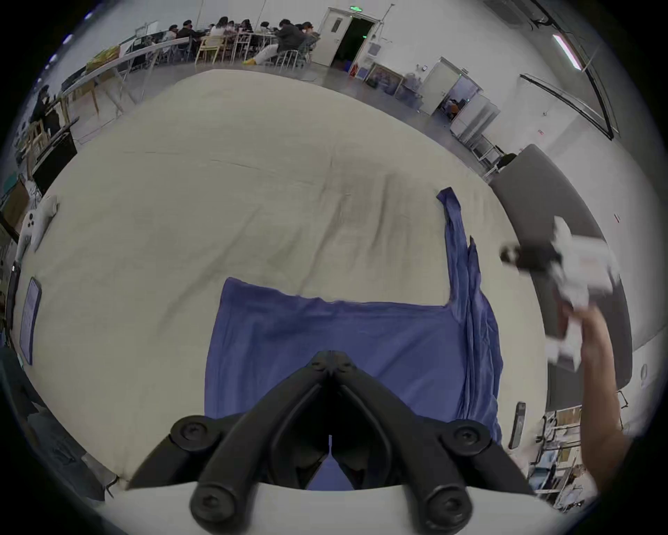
In terms of distance to the camera, which is greater: pixel <480, 228> or pixel <475, 158>?
Pixel <475, 158>
i need the depth for pixel <344, 286>
286 mm
At what distance from the camera does pixel <434, 134> appear?
3410 mm
For this image, determine the depth of pixel <465, 277>.
391 mm
What margin of depth does pixel <402, 276> have over pixel <223, 404>?
171 mm
